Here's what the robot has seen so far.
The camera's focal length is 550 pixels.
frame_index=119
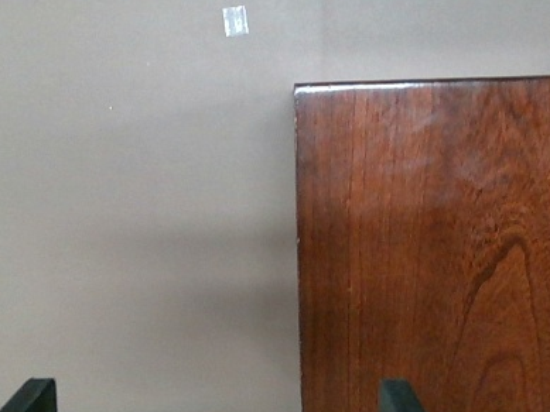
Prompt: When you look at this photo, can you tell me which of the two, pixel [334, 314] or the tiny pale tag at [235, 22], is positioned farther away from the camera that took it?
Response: The tiny pale tag at [235, 22] is farther.

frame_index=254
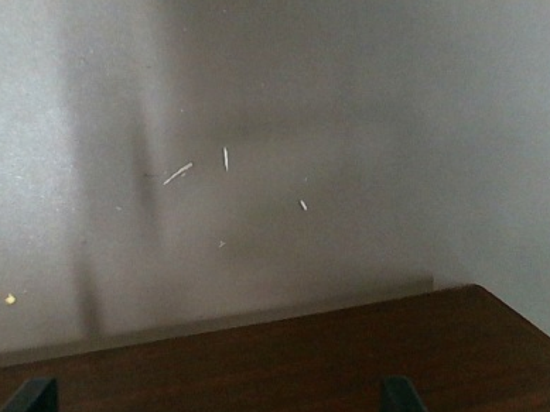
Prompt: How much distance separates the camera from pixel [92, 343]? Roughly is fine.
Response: Its depth is about 11 inches.

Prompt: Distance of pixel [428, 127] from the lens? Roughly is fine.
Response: It's 11 inches away.

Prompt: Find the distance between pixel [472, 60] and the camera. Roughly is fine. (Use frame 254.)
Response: About 11 inches.

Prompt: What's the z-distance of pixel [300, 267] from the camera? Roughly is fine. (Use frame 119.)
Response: About 16 inches from the camera.

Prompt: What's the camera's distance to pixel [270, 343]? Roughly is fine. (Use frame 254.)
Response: 11 inches from the camera.

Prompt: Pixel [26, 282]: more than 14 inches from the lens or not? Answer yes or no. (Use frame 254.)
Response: No.

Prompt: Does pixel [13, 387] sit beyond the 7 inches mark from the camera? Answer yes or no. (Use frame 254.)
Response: Yes.

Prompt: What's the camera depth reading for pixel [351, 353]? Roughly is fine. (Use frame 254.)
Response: Maybe 10 inches.

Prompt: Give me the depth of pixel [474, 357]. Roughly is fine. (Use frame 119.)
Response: Roughly 16 inches.

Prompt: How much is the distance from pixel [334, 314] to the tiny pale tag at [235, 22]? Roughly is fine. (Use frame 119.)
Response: It comes to 13 inches.

